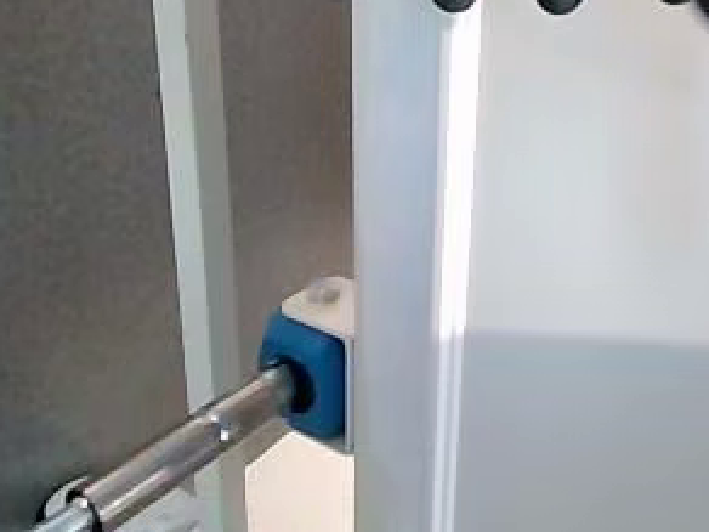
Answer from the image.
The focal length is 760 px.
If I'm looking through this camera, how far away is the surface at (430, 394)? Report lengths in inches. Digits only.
9.9
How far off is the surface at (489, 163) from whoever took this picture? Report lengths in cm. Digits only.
21.3
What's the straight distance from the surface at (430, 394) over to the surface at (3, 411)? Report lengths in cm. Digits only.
62.6
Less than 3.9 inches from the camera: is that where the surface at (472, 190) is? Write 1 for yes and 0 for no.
0
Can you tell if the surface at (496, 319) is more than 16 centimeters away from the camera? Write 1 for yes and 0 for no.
1
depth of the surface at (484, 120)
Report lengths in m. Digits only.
0.210
